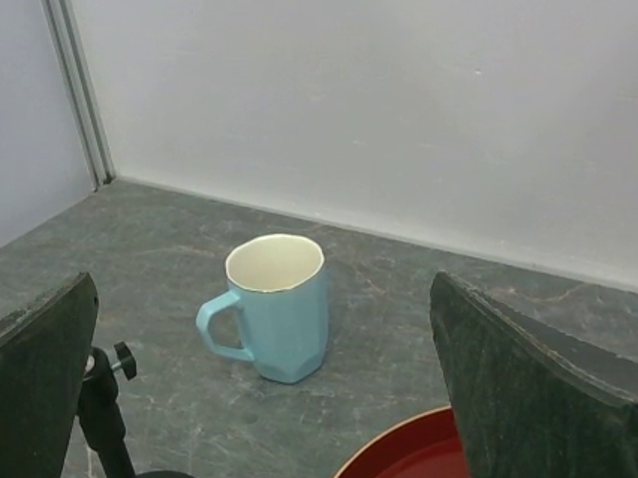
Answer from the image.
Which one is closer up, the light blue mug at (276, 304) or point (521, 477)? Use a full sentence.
Of the light blue mug at (276, 304) and point (521, 477), the lower depth value goes to point (521, 477).
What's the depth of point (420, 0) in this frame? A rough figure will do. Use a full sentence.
Point (420, 0) is at a depth of 59 centimeters.
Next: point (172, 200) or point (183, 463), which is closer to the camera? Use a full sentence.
Checking point (172, 200) against point (183, 463), the one with less depth is point (183, 463).
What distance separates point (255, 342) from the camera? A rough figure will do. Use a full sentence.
The z-distance from the camera to point (255, 342) is 49 centimeters.
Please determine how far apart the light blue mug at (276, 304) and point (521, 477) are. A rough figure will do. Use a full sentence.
As the crow flies, the light blue mug at (276, 304) to point (521, 477) is 36 centimeters.
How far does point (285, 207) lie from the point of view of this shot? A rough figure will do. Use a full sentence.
In this image, the depth of point (285, 207) is roughly 80 centimeters.
